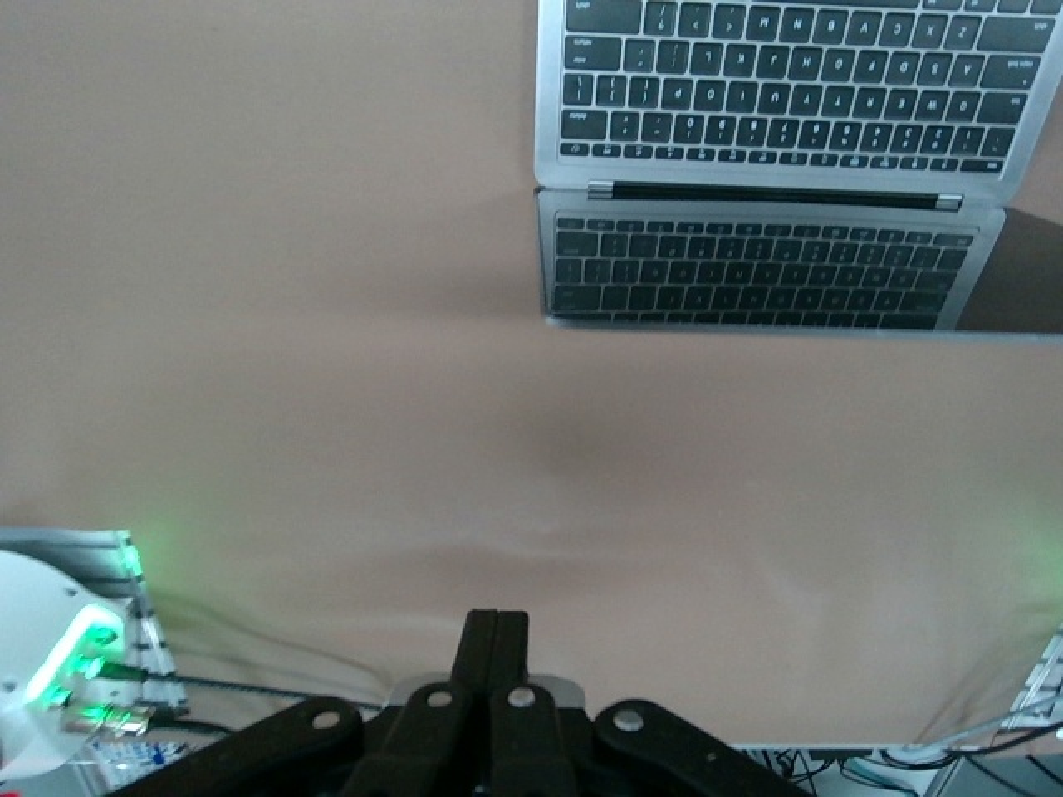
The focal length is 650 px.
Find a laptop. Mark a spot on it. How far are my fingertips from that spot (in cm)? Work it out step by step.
Where the fingertips would meet: pixel (496, 649), depth ≈ 16.4 cm
Laptop: pixel (758, 166), depth ≈ 38.4 cm
Ahead = object depth − fingertip depth = 38.4 − 16.4 = 22.0 cm
Right of the fingertips ≈ 14.3 cm
Down from the fingertips ≈ -20.6 cm
Distance = √(ahead² + right² + down²) = √(22.0² + 14.3² + (-20.6)²) = 33.4 cm
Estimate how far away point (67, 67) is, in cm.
35.2
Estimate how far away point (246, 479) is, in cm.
48.3
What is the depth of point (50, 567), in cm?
51.2
